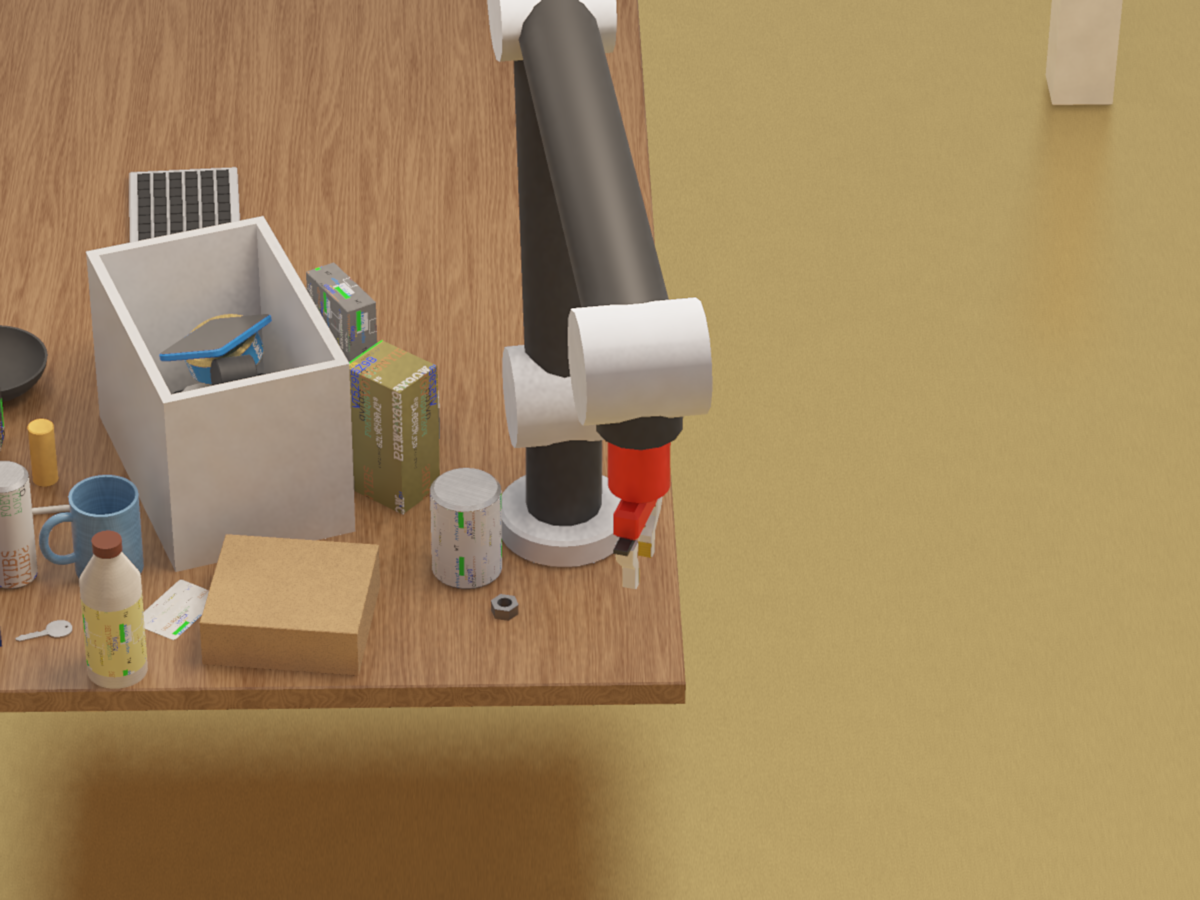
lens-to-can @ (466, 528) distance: 4.15m.
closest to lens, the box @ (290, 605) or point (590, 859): The box @ (290, 605).
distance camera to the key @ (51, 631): 4.14m.
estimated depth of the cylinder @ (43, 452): 4.31m.
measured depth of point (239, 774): 4.93m.
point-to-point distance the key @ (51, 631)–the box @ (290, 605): 0.26m.
